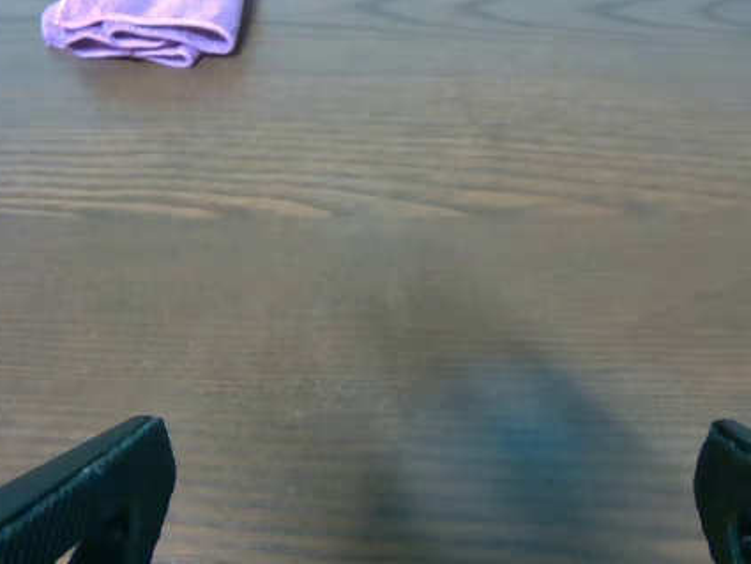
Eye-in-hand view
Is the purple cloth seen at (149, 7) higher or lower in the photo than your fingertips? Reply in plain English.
In the photo, the purple cloth seen at (149, 7) appears higher than the fingertips.
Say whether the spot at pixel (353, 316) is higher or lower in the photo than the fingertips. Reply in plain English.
In the photo, the spot at pixel (353, 316) appears higher than the fingertips.
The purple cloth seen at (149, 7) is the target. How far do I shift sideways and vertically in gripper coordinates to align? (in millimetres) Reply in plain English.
The in-plane displacement from the gripper axis to the purple cloth seen at (149, 7) amounts to 200mm left and 47mm up.
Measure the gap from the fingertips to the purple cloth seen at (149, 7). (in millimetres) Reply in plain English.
The purple cloth seen at (149, 7) sits 418mm from the gripper's fingertips.
